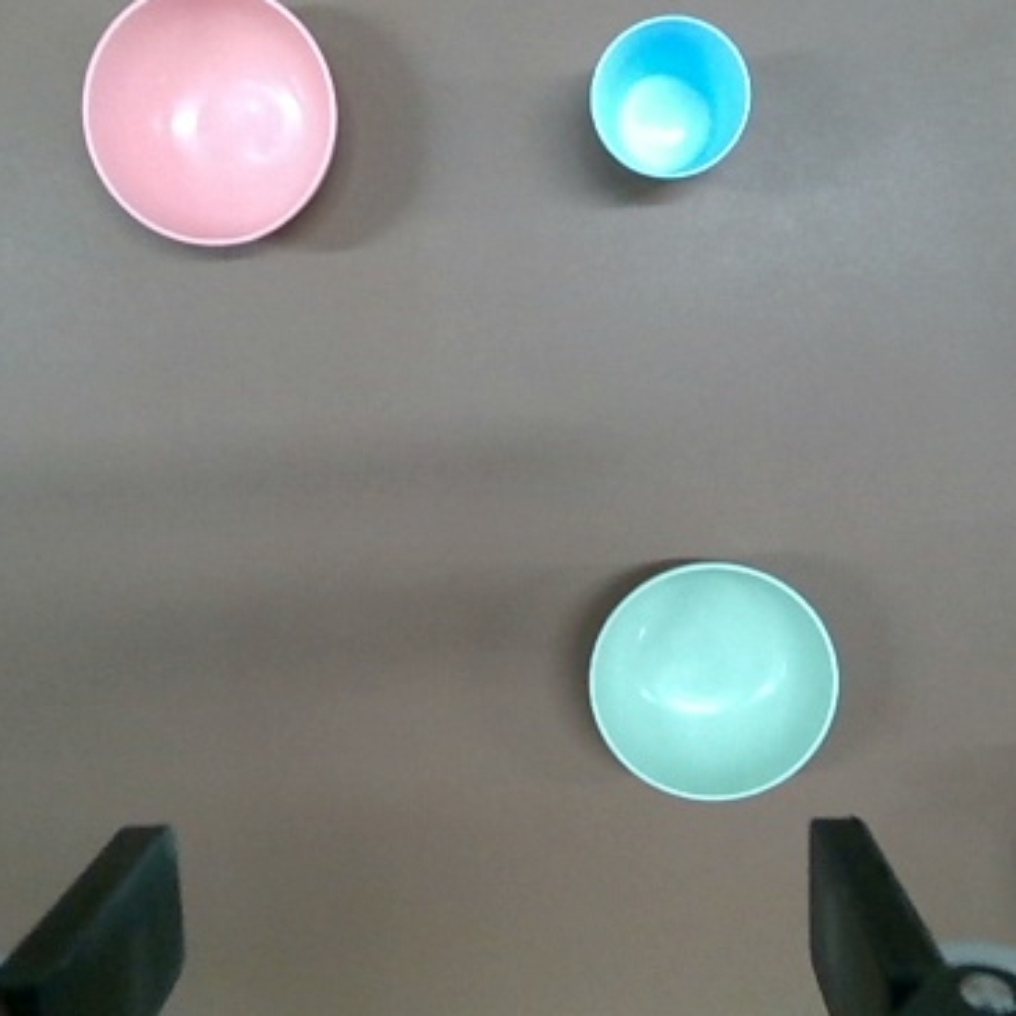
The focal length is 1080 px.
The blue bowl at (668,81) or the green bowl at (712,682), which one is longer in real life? the green bowl
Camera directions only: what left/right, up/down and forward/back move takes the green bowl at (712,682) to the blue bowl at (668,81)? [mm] left by 32 mm; up by 336 mm; back by 63 mm
